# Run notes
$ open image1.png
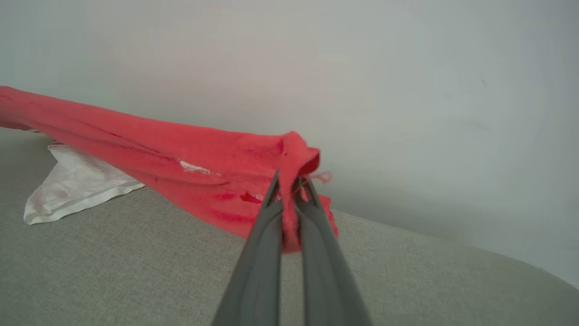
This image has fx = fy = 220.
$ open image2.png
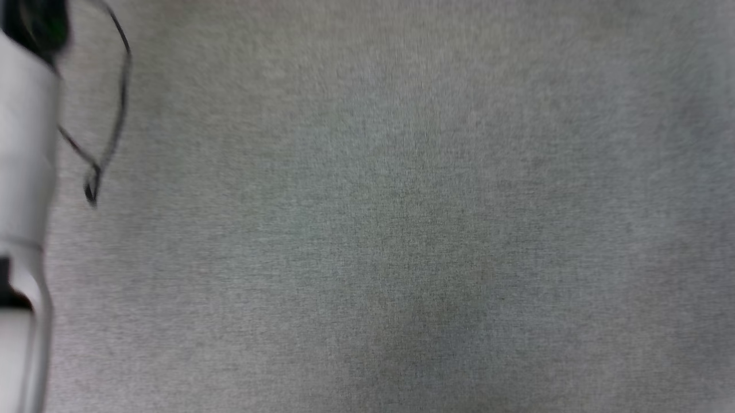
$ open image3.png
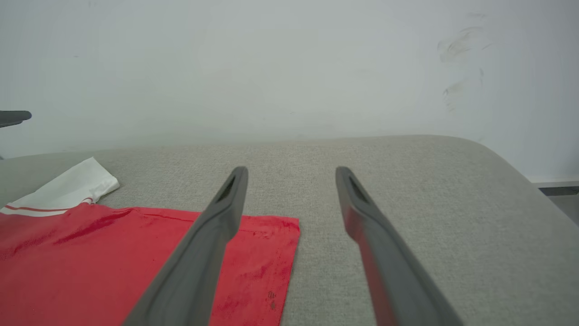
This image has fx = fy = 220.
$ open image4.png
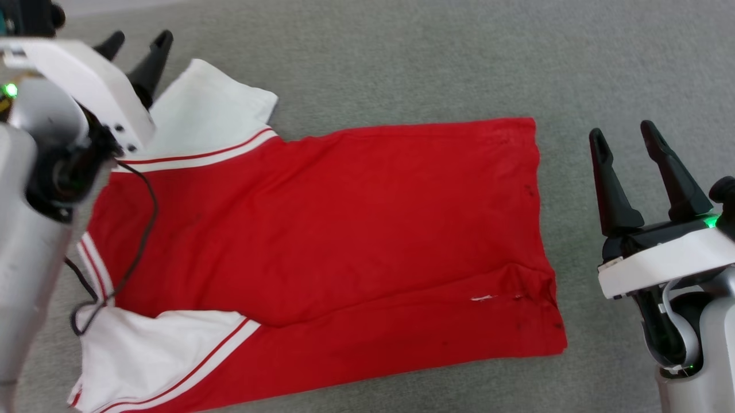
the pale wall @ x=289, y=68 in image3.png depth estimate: 19.1 in
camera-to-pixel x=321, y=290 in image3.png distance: 7.3 in
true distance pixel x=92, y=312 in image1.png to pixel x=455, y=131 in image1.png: 16.4 in
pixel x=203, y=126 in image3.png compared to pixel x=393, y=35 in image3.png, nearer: Pixel x=393, y=35 in image3.png
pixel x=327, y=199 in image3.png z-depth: 10.5 in
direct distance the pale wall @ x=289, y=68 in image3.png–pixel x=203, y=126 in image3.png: 10.6 in
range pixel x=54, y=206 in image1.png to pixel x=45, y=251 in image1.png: 2.2 in
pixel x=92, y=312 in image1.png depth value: 6.7 in
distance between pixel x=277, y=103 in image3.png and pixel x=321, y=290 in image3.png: 16.9 in
